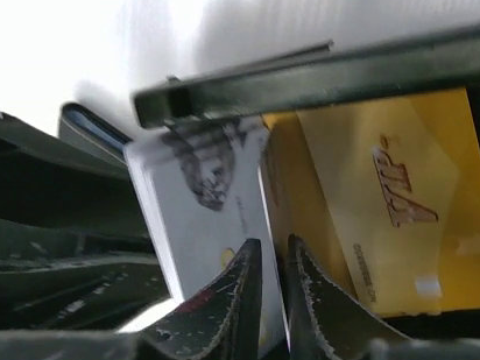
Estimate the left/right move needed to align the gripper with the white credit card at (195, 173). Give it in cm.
2.6 to the left
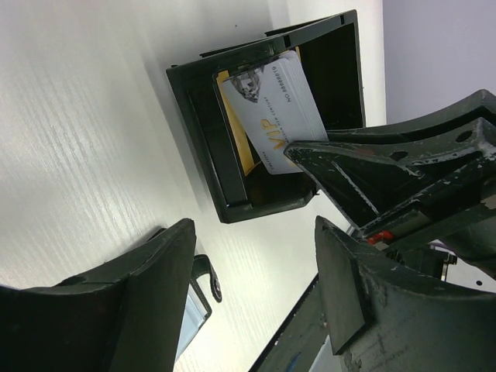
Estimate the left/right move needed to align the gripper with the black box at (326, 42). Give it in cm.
6.9 to the right
